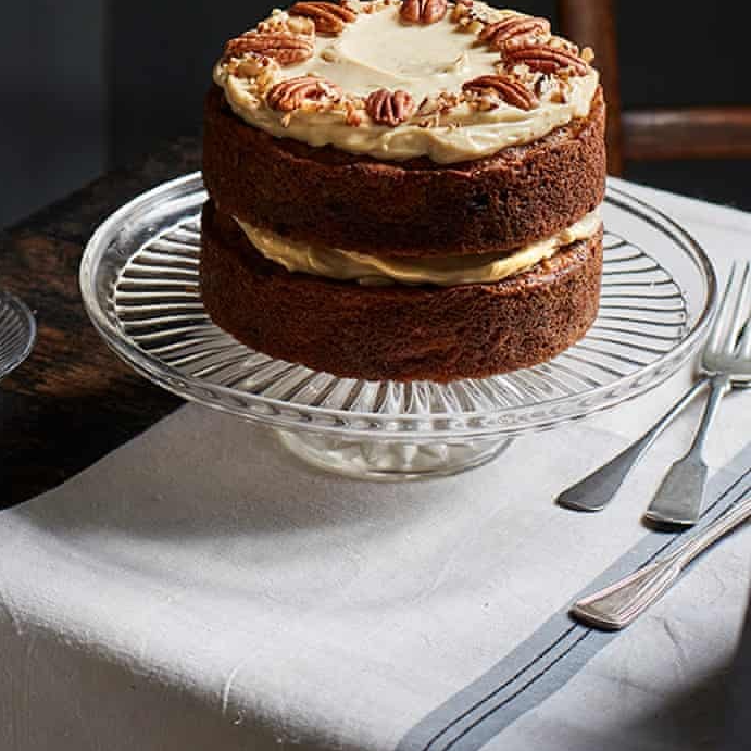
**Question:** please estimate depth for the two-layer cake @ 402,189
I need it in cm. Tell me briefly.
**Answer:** Depth: 124 cm.

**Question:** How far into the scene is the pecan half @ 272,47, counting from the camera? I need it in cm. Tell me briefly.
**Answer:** Close to 133 cm.

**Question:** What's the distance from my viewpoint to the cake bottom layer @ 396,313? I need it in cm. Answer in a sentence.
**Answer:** I'd say 126 cm.

